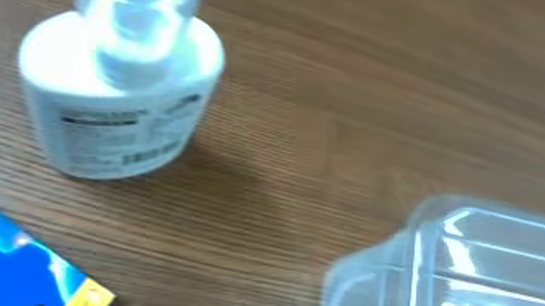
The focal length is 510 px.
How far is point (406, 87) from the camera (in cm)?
31.1
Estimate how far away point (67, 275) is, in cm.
18.9
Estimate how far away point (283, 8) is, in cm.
29.6
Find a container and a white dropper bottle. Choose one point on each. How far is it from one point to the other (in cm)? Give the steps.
Container: pixel (407, 295), depth ≈ 16.2 cm
White dropper bottle: pixel (120, 59), depth ≈ 13.7 cm
Gap across the image ≈ 11.0 cm
Depth gap = 16.2 − 13.7 = 2.5 cm
Total distance = √(gap across the image² + depth gap²) = √(11.0² + 2.5²) = 11.3 cm
